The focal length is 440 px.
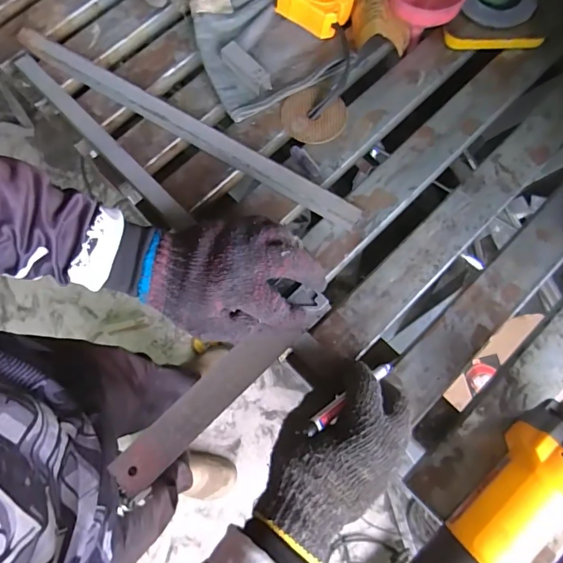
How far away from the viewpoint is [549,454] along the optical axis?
0.329 metres

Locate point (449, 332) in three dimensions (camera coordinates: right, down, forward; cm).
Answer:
(16.1, 4.8, 42.4)

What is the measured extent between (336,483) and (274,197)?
28.3 centimetres

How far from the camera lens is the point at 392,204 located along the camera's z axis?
46.1 cm

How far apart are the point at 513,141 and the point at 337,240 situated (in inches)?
8.71

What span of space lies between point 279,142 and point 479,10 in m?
0.276

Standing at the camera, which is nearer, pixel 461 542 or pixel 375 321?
pixel 461 542

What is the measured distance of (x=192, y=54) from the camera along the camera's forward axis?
52.8cm

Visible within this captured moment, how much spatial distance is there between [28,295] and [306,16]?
1.191m

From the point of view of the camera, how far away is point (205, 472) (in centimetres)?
113.0

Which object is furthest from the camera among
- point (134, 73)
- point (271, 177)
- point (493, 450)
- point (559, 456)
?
point (134, 73)

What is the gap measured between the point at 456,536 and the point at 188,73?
542 mm

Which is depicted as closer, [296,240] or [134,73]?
[296,240]

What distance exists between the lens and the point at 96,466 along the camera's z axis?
0.449 metres

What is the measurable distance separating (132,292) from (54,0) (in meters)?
0.435

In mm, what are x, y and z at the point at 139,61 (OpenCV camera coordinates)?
(-168, -260, 522)

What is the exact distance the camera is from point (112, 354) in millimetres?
751

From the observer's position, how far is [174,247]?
385 mm

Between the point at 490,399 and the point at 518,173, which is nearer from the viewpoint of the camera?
the point at 490,399

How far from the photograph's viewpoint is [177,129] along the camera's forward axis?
0.478 meters

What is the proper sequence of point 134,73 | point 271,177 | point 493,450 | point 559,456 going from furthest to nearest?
point 134,73
point 271,177
point 493,450
point 559,456

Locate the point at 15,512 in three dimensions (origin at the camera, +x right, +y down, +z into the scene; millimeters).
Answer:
(-177, 154, 295)

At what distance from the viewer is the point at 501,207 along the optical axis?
0.461 meters
